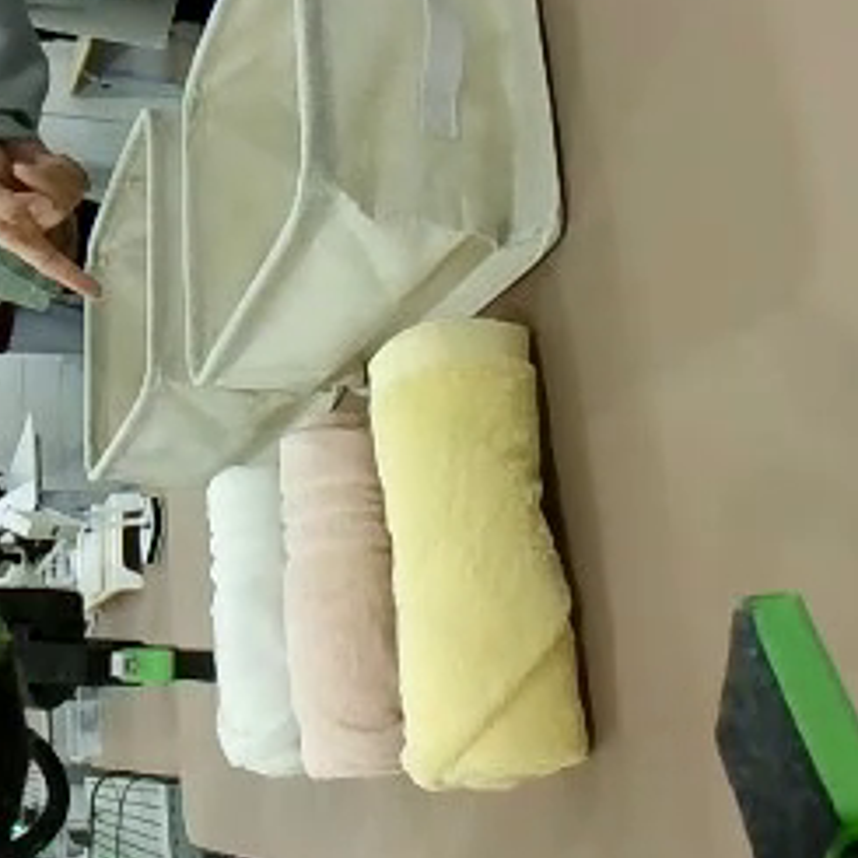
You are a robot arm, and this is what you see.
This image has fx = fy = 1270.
Query: how wide the yellow towel at column 488, row 656 is (centimeters)? Round it.
Result: Approx. 8 cm
Query: How far are the yellow towel at column 488, row 656 and the pale peach towel at column 334, row 499 from each other (centimeters)? Round it.
Result: Approx. 21 cm
Query: Which is closer to the camera if you compare the pale peach towel at column 334, row 499 and the yellow towel at column 488, row 656?
Result: The yellow towel
Query: What's the physical length of the yellow towel at column 488, row 656 (centimeters)? Round it.
Result: Approx. 21 cm
